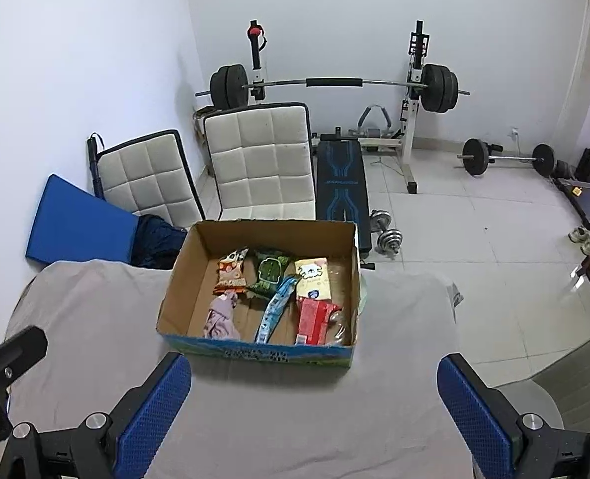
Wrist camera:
**Question:** For this image, determine the depth of the point at <323, 149>. (Unit: meters) Return JSON.
**Answer:** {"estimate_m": 1.80}

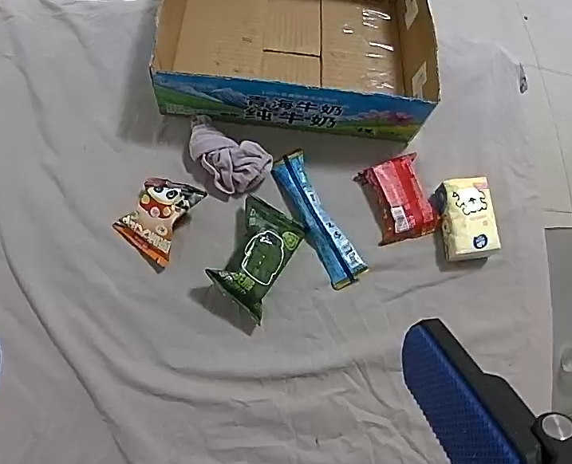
**Question:** For this image, determine the depth of the point at <449, 243>. (Unit: meters) Return JSON.
**Answer:** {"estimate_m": 0.52}

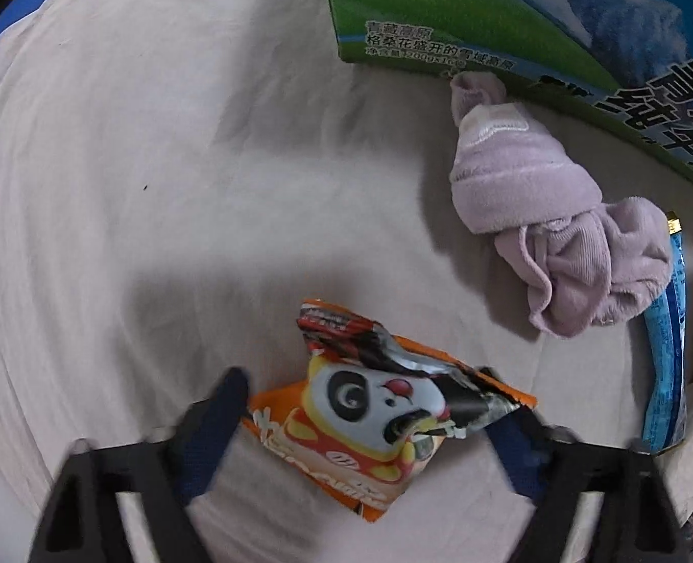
**Question:** For this image, determine the depth of the point at <277, 213>. (Unit: meters) Return JSON.
**Answer:** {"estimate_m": 0.10}

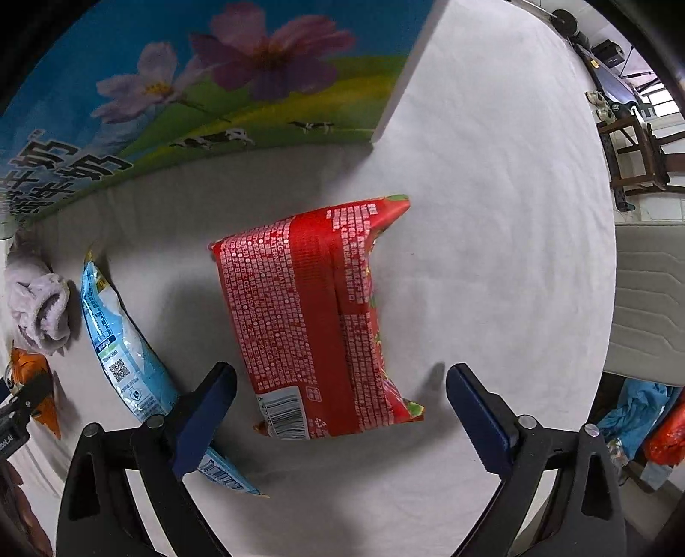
**Question:** For this image, determine the depth of the point at <451, 238>. (Unit: meters) Return JSON.
**Answer:** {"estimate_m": 0.10}

